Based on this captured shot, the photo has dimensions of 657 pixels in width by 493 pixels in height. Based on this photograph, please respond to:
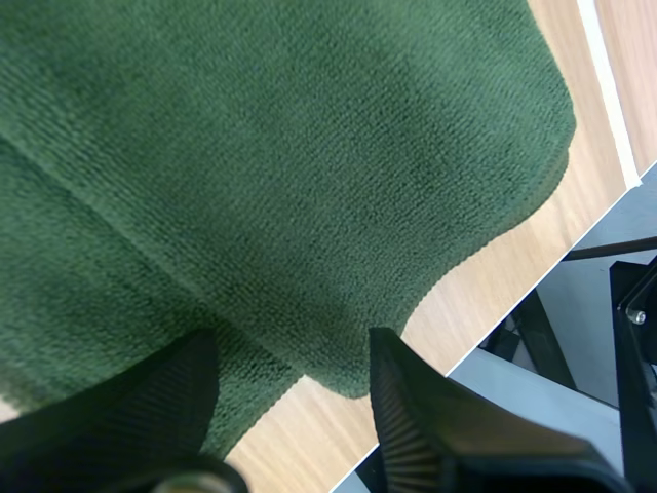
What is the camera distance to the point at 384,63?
13.0cm

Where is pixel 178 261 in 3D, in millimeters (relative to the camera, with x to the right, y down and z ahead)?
(-45, 5, 114)

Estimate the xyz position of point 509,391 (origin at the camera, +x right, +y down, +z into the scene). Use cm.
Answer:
(25.7, 21.8, 58.4)

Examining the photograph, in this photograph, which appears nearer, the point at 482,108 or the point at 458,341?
the point at 482,108

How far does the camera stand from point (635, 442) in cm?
31.3

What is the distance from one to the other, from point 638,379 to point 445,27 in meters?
0.265

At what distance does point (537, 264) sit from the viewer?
0.663ft

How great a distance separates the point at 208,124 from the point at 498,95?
104 mm

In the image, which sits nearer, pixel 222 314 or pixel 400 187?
pixel 222 314

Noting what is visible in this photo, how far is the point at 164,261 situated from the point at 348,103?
0.244 feet

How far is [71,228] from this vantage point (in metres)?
0.105

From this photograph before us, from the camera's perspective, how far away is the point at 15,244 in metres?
0.101

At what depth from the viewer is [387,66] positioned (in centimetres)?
13.0

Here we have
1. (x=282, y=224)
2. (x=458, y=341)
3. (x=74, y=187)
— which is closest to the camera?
(x=74, y=187)

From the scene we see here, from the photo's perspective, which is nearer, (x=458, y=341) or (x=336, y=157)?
(x=336, y=157)

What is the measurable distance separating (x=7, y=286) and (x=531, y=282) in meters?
0.210

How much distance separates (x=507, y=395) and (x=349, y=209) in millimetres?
563

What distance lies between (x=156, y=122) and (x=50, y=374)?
0.074 metres

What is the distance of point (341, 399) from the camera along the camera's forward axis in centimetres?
16.0

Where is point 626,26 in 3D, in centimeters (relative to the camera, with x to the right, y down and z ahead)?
(15.5, -11.6, 21.1)

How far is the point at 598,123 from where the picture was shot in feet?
0.691

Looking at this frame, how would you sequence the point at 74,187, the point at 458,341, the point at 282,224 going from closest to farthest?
1. the point at 74,187
2. the point at 282,224
3. the point at 458,341

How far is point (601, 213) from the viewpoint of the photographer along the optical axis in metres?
0.220
